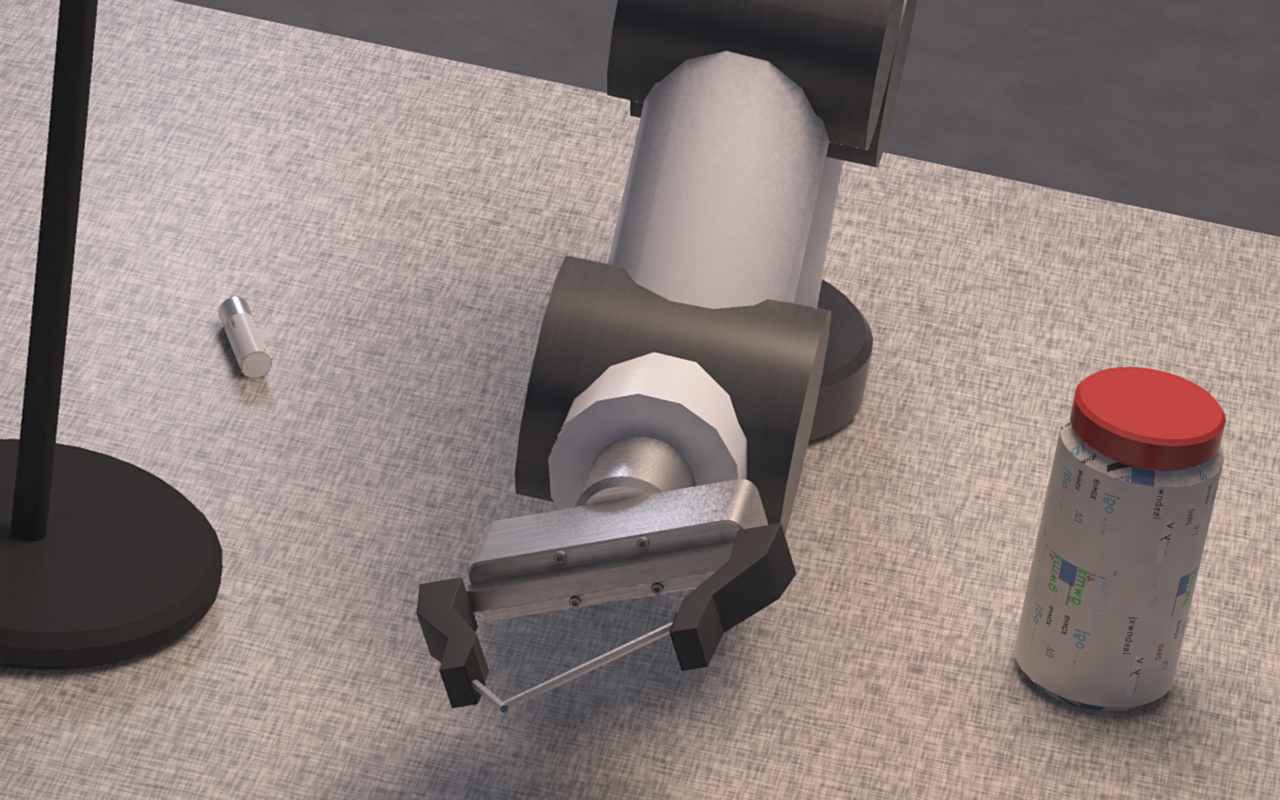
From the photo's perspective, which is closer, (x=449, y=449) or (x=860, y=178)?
(x=449, y=449)

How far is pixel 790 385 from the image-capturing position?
7.056 ft

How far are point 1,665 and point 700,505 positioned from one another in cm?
29.6

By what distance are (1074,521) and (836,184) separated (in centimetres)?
24.7

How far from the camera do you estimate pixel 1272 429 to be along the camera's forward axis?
8.118ft

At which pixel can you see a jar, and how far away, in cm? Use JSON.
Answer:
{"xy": [1121, 539], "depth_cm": 218.9}

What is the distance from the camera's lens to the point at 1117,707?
2.229 meters

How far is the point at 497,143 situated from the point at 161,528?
0.454m

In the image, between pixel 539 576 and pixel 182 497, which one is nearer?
pixel 539 576

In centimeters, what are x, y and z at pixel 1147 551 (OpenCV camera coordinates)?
(20.9, 6.2, 219.1)

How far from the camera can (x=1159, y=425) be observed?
7.151 feet

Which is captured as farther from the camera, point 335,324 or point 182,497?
point 335,324

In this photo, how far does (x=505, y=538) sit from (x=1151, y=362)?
0.517m

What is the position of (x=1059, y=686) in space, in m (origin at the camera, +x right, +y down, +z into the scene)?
(0.176, 0.120, 2.229)

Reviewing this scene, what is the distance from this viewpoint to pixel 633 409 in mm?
2127

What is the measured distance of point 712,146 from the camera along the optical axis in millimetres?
2186

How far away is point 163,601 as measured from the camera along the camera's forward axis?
2170mm

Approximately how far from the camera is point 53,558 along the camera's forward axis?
2.187 m
